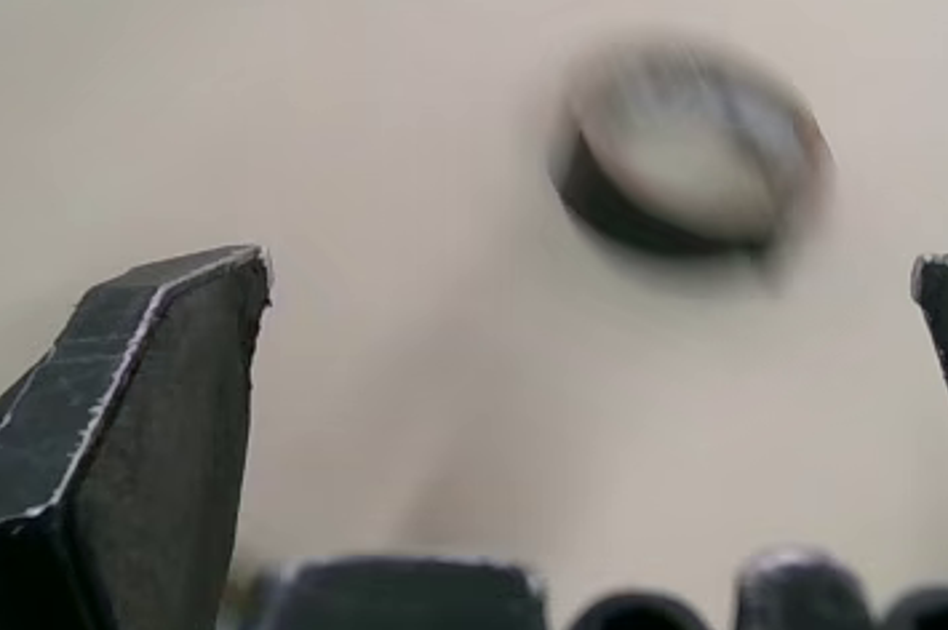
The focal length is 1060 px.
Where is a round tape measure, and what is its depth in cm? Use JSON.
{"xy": [692, 150], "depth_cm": 21.0}
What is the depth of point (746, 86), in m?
0.219
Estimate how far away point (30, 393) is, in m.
0.066
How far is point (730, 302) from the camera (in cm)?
19.0
